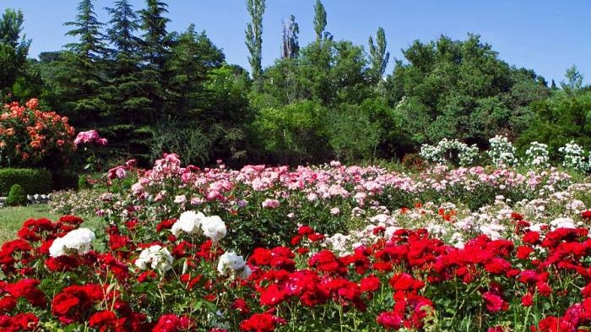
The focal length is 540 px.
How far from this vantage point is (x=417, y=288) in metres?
2.16

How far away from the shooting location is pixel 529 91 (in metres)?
23.8

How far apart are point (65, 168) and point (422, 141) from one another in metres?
15.7

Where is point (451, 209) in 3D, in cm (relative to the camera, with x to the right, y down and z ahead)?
(214, 60, 737)

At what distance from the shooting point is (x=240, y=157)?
62.2ft

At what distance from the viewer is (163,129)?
18422 millimetres

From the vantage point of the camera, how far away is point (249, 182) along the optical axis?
678 cm

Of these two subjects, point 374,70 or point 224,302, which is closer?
point 224,302

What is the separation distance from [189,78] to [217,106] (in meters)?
1.54

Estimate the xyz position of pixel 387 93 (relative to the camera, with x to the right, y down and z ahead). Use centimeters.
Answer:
(566, -448, 3312)

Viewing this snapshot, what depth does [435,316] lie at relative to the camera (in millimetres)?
2037

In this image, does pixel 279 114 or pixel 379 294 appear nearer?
pixel 379 294

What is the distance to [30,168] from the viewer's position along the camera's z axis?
43.7ft

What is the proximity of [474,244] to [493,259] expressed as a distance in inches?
18.4

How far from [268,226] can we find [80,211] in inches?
233

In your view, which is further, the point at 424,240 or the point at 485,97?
the point at 485,97

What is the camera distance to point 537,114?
1817 centimetres

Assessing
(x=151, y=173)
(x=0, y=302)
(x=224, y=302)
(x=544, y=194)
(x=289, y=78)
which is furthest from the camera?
(x=289, y=78)

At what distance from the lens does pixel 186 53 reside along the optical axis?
2014cm

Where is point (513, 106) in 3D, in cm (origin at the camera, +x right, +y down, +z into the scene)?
(965, -265, 2370)

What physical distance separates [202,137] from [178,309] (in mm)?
15801

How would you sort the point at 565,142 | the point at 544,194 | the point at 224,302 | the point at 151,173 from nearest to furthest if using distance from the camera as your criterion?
the point at 224,302
the point at 151,173
the point at 544,194
the point at 565,142

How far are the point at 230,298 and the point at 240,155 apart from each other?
16398 mm
